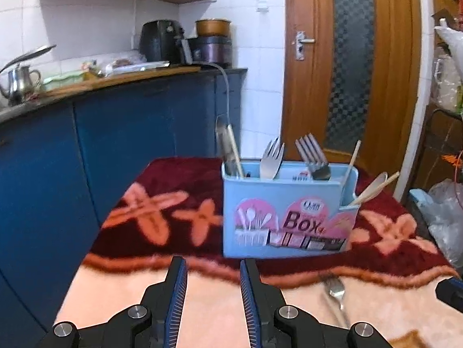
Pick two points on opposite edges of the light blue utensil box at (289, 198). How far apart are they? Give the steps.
Physical size ≈ 13.1 cm
Edge pixels: (289, 161), (291, 256)
Size in the image = √((291 − 289)² + (256 − 161)²) = 95 px
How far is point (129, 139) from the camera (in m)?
0.824
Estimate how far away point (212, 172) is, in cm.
54.6
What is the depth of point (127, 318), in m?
0.071
